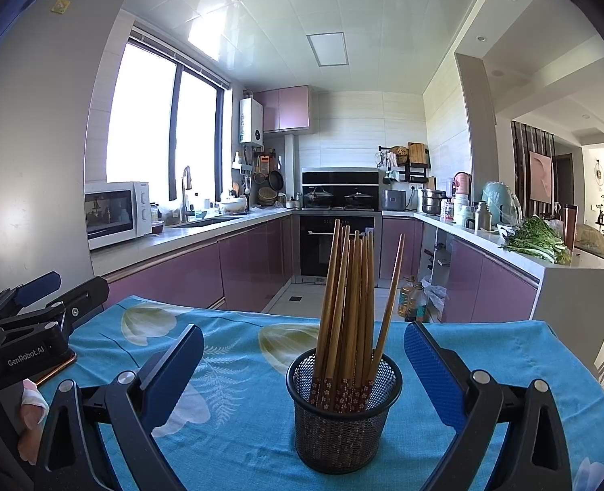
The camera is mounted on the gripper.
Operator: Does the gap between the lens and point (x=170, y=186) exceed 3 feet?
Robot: yes
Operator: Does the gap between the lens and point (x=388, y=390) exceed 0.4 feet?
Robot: yes
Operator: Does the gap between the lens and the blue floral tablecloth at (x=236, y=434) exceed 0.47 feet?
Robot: yes
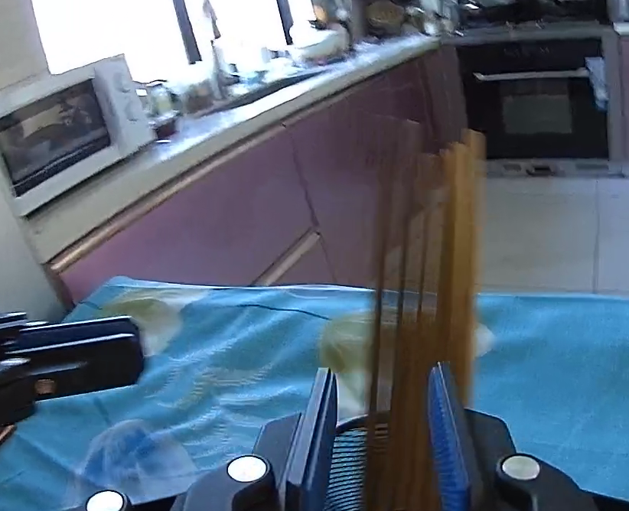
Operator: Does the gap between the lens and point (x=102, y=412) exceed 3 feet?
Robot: no
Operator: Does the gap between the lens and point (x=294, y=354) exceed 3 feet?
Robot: no
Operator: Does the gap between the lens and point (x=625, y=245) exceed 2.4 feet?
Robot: yes
